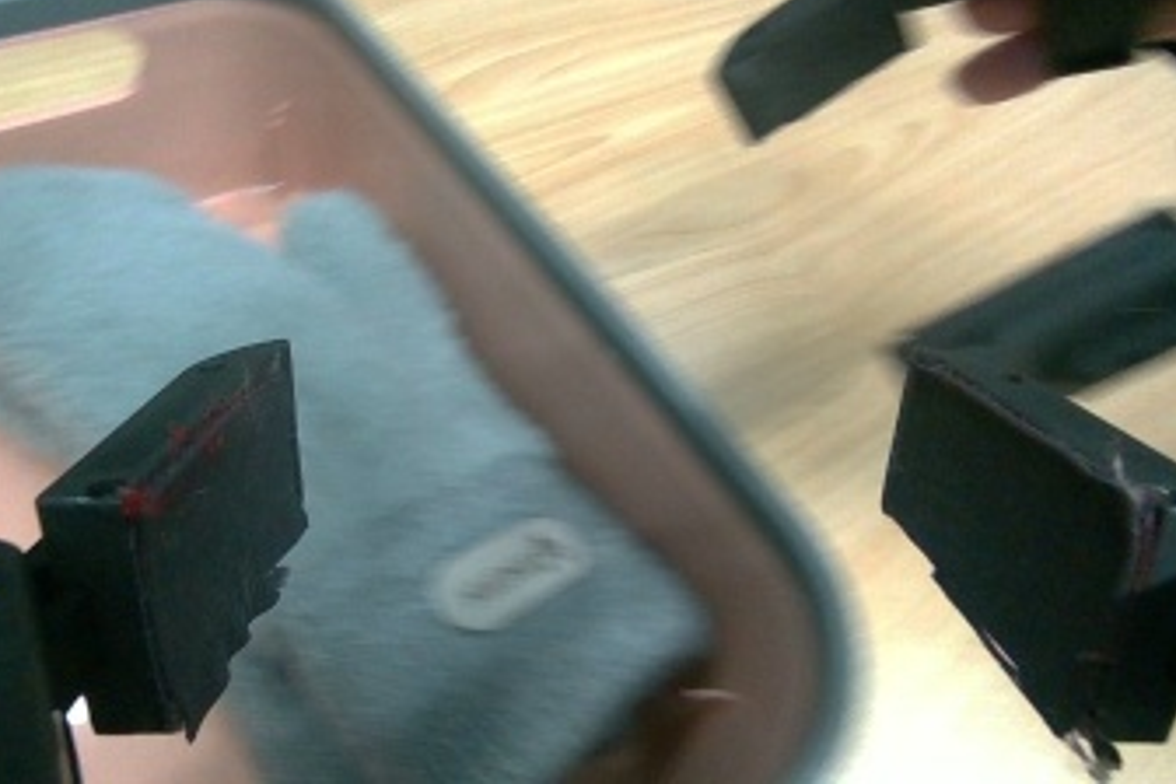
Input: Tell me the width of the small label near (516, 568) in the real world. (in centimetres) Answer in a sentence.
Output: The small label near (516, 568) has a width of 1.7 centimetres.
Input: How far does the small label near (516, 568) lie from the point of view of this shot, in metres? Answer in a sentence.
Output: The small label near (516, 568) sits 0.160 metres from the camera.
